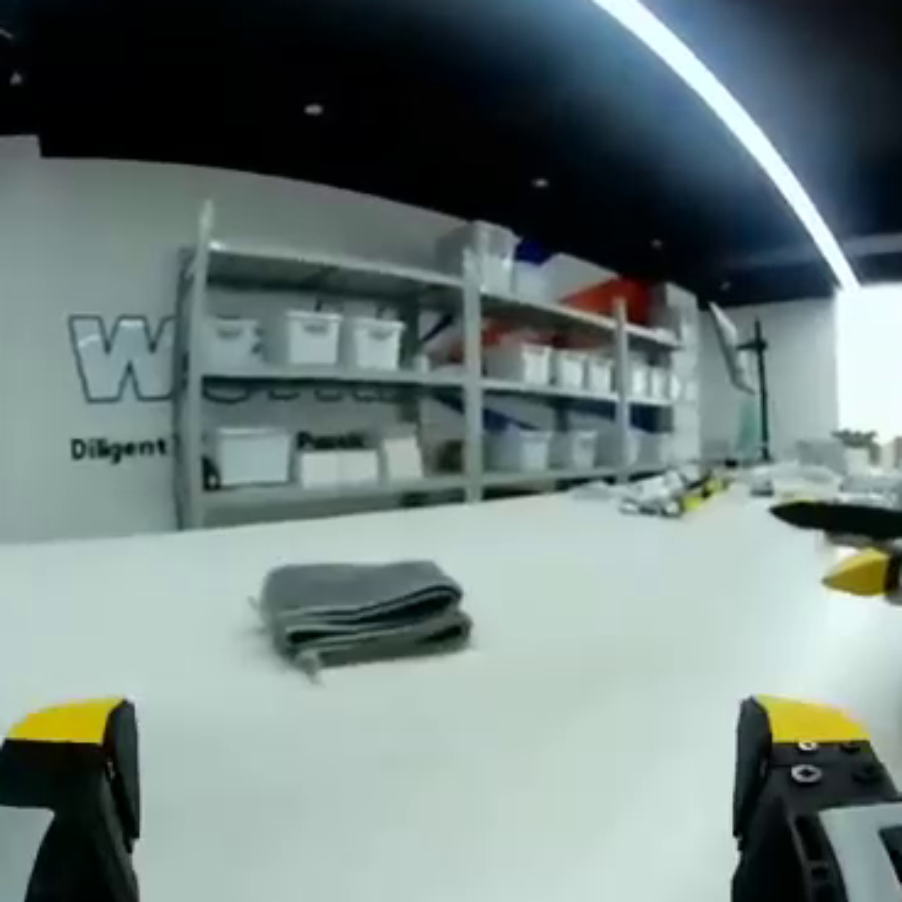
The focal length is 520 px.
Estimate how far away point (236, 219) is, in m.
2.62
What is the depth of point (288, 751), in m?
0.29
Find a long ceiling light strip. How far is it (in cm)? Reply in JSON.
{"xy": [694, 72], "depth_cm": 155.8}
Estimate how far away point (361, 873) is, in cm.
19.0
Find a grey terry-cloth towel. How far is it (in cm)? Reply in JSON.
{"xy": [334, 613], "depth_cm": 43.8}
